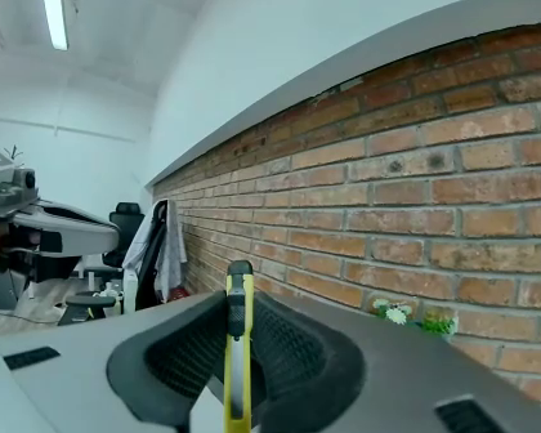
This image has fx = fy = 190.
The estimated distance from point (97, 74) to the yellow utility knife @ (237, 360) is 3.94 metres.
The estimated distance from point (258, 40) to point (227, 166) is 0.57 metres.
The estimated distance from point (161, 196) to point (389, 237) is 2.28 metres.
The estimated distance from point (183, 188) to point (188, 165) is 0.19 metres.
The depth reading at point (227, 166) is 0.93 metres.
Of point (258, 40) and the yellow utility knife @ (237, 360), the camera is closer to the yellow utility knife @ (237, 360).
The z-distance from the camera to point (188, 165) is 1.37 metres.
